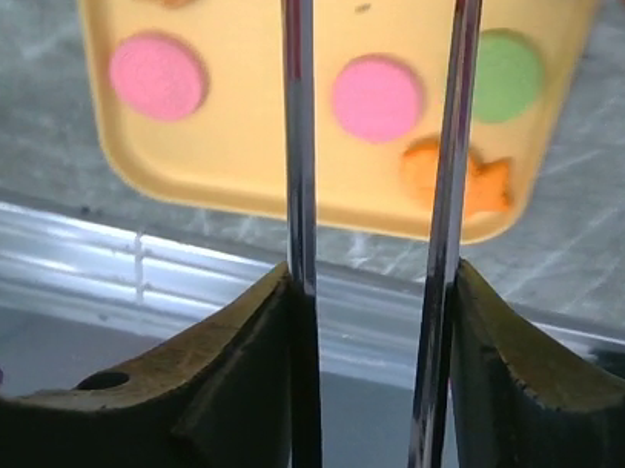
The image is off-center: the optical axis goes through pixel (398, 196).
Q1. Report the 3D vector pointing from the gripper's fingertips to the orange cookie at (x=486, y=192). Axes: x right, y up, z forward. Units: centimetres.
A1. (5.1, 2.0, 16.6)

